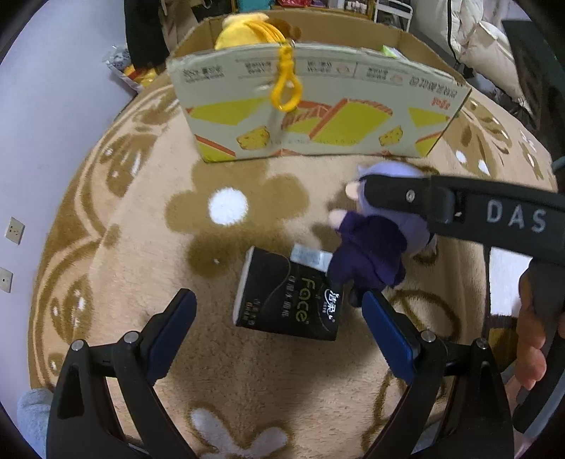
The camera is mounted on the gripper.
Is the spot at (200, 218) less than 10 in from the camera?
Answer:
yep
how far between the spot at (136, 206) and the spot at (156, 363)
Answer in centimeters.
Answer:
approx. 16.0 cm
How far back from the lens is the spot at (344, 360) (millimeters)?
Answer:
approx. 128 mm
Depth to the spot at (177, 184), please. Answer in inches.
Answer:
approx. 7.2 in
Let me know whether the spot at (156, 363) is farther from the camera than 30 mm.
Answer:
yep
